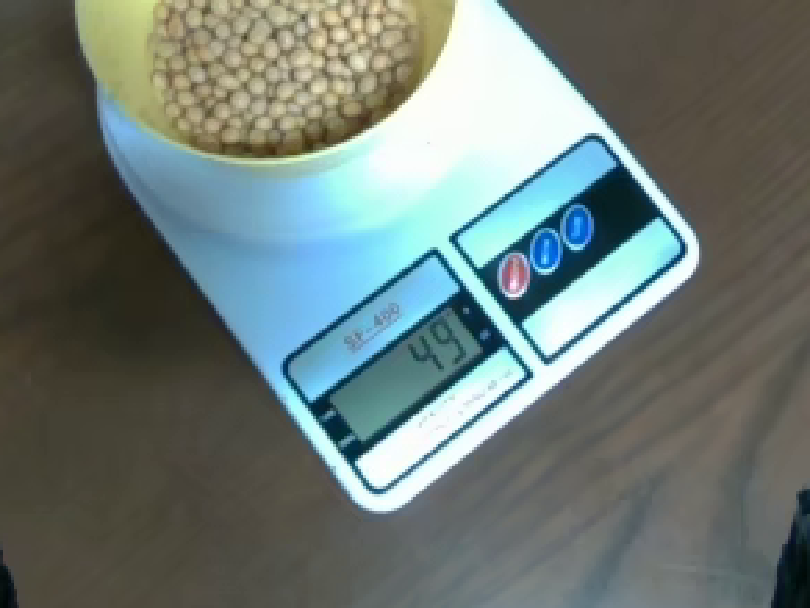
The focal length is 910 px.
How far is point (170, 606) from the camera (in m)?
0.303
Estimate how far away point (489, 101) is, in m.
0.332
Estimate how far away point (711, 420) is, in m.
0.318
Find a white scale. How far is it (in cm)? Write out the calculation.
Position in the image: (414, 317)
Endpoints: (225, 320), (556, 72)
Size in pixels = sqrt((556 - 225)^2 + (320 - 72)^2) = 414 px
Physical size ≈ 15.1 cm
Distance = focal length * physical size / size in pixels = 910 * 15.1 / 414 = 33.2 cm
